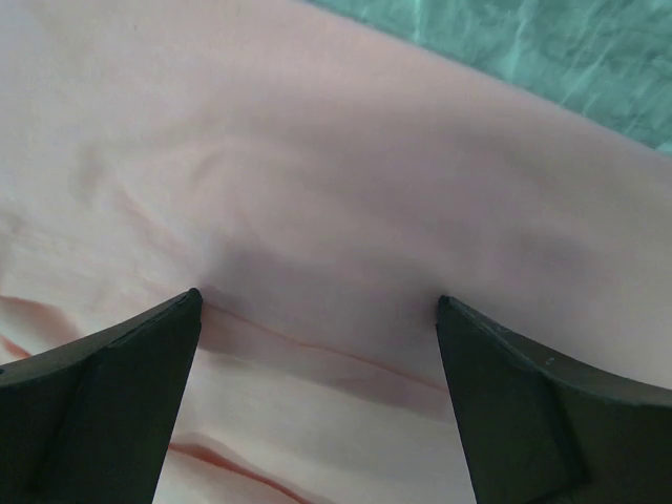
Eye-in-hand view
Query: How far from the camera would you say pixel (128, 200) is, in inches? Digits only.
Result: 6
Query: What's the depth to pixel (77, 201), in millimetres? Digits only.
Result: 154
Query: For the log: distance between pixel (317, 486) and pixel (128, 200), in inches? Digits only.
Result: 6
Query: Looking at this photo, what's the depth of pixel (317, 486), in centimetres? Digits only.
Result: 18
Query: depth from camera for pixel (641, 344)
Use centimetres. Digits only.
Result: 15
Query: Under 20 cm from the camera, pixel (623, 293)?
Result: yep
